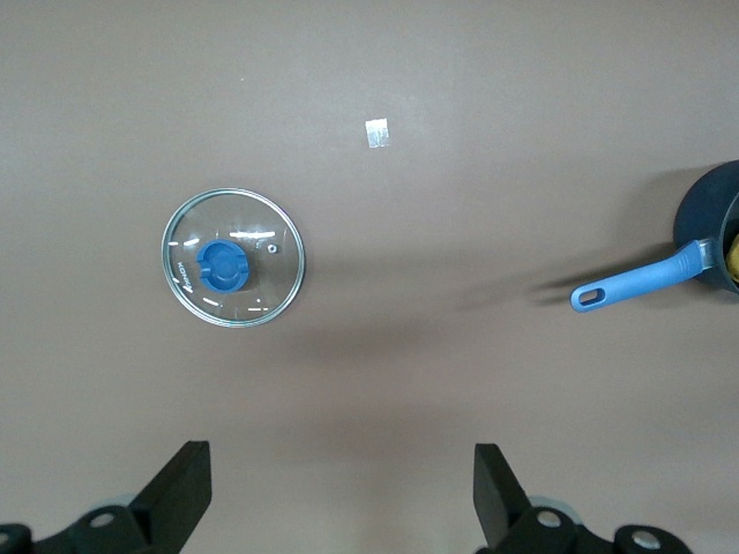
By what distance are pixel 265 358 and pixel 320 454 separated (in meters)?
0.157

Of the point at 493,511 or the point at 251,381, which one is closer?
the point at 493,511

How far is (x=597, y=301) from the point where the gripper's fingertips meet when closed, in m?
0.398

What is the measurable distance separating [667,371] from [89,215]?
0.758 m

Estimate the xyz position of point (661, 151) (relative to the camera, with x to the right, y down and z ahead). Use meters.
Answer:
(0.342, -0.155, 0.527)

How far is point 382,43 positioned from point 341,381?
409mm

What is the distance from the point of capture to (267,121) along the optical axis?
50.9cm

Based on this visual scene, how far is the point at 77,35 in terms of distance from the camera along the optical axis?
483 mm

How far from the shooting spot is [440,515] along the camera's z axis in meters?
0.638

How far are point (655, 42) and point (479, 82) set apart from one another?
7.92 inches

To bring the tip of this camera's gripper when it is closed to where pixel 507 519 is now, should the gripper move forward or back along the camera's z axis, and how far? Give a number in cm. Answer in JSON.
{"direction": "back", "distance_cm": 5.0}

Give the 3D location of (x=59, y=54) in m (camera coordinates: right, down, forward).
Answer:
(-0.344, -0.249, 0.487)

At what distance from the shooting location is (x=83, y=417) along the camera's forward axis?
1.936ft

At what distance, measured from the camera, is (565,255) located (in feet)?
1.815

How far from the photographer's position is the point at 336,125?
511 millimetres

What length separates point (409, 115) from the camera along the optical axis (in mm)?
510

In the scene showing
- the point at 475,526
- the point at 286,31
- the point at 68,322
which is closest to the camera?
the point at 286,31

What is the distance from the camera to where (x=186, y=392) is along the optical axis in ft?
1.921

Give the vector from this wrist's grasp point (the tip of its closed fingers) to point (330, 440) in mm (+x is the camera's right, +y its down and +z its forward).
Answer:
(-47, 153, 442)

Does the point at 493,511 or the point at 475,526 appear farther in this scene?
the point at 475,526

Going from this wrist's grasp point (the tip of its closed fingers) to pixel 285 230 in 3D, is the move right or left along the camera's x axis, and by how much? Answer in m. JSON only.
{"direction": "left", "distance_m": 0.094}

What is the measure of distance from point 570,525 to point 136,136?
0.561m

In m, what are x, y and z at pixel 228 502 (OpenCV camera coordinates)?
(-0.204, 0.311, 0.626)

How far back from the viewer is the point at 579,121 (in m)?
0.516

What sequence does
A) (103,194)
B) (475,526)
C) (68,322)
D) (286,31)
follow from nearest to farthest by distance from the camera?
1. (286,31)
2. (103,194)
3. (68,322)
4. (475,526)

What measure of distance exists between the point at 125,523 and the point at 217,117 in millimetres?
486
